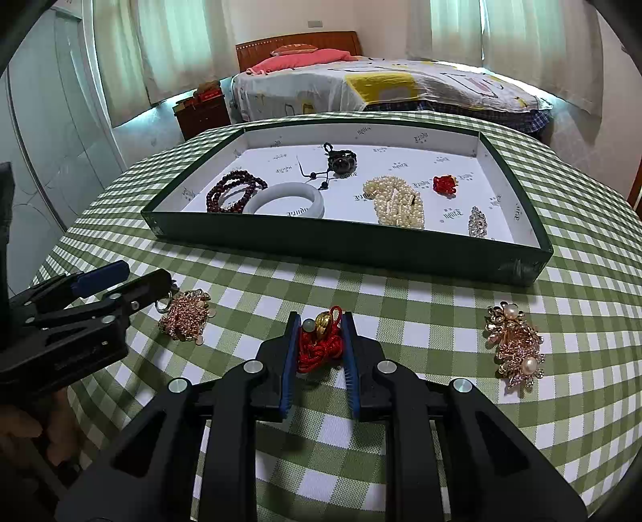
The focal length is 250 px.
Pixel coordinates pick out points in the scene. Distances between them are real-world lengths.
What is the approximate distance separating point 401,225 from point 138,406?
8.63 inches

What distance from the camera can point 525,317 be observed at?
11.2 centimetres

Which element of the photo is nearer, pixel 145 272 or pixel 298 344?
pixel 298 344

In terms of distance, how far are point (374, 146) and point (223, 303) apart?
0.255m

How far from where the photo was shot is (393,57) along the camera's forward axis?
1739mm

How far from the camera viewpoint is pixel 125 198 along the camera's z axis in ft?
1.086

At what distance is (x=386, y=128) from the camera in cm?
27.0

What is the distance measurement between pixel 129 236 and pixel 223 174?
0.476ft

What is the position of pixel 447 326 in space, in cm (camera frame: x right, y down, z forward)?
(7.0, 3.7, 12.1)

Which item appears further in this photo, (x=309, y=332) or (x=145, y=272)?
(x=145, y=272)

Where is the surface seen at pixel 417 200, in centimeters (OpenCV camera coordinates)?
(7.8, -4.8, 18.7)

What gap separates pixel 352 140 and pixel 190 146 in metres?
0.371

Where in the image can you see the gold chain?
(185,315)

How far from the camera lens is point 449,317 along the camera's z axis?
0.125 meters

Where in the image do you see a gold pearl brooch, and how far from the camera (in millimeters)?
(513, 345), 96 millimeters

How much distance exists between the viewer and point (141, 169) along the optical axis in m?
0.431

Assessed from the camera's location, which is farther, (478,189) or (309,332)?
(478,189)

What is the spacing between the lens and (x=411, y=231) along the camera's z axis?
0.124 metres

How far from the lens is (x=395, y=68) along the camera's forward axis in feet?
2.380

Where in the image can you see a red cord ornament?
[319, 347]
